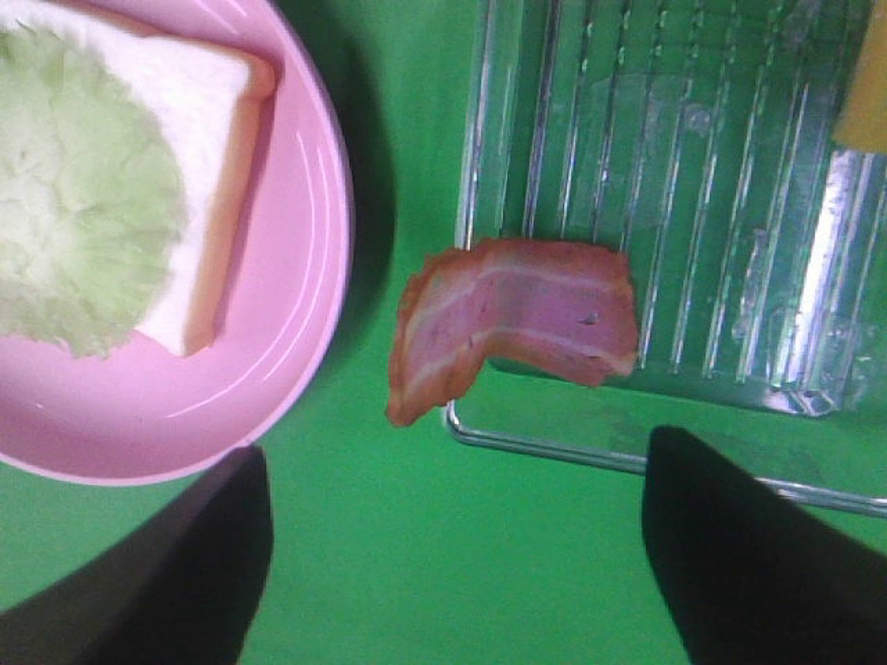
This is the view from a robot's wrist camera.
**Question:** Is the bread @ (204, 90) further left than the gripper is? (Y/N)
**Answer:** Y

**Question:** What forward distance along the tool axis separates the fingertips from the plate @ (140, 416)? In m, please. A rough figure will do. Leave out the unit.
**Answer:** 0.14

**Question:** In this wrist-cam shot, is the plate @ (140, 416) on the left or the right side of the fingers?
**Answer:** left

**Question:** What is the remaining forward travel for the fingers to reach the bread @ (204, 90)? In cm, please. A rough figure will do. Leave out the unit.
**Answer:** 13

